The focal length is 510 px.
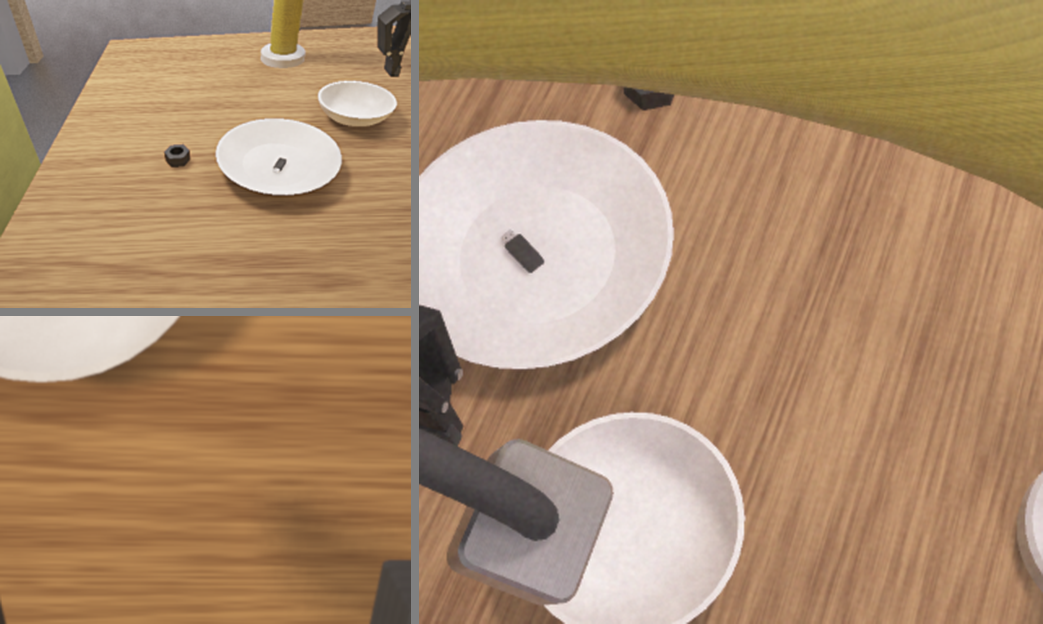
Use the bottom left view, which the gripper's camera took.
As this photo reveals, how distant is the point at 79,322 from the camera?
0.575ft

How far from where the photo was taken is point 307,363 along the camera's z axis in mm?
200

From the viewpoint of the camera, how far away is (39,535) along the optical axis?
0.230 meters

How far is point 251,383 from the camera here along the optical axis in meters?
0.202

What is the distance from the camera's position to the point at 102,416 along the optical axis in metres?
0.205

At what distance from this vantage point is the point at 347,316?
0.630ft

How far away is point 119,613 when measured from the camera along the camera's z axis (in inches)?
9.99

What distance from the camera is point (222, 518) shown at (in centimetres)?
23.1

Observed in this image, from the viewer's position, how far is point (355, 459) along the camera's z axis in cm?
22.0
